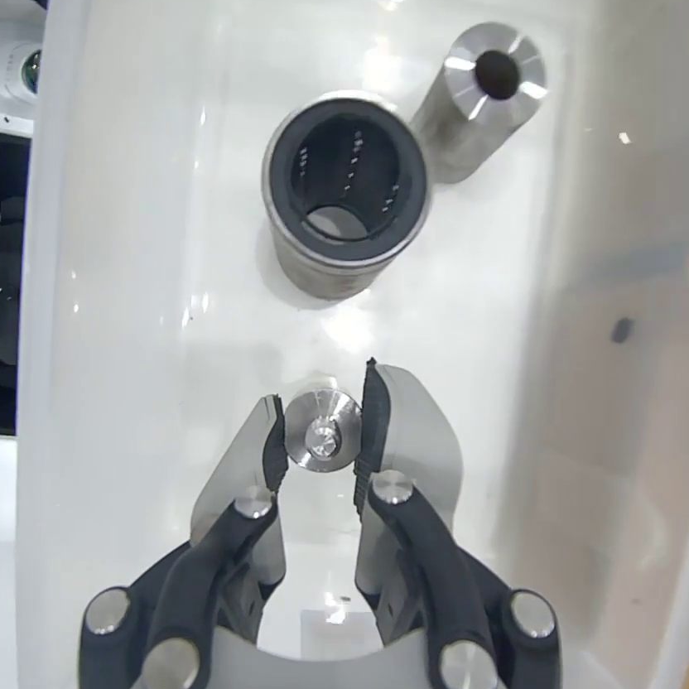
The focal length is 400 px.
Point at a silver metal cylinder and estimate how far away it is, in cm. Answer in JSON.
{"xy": [345, 175], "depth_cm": 14.1}
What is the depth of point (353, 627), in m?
0.207
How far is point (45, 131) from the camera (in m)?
0.087
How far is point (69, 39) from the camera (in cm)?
8.6
